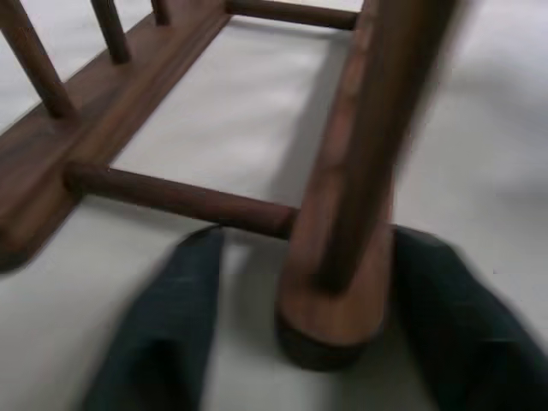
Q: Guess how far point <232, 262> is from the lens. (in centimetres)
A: Estimated at 9.6 cm.
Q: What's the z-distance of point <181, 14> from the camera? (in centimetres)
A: Around 16.8 cm.
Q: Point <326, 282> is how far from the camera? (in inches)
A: 2.9 in, roughly.
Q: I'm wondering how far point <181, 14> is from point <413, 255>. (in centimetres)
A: That's roughly 16.0 cm.
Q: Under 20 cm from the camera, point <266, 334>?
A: Yes
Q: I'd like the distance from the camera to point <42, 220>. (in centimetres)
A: 10.3 cm, roughly.
